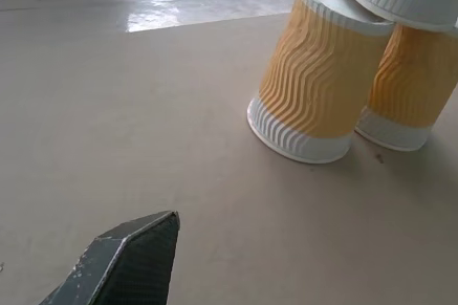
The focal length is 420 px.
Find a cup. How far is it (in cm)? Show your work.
Pixel: (306, 108)
Edges: (286, 155), (354, 1)
Size in the image = sqrt((354 - 286)^2 + (155 - 1)^2) = 168 px
Real size ≈ 9.3 cm
Depth = focal length * real size / size in the image = 420 * 9.3 / 168 = 23.3 cm
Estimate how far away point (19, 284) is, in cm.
15.5
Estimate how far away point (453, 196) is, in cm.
27.0
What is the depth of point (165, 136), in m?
0.23
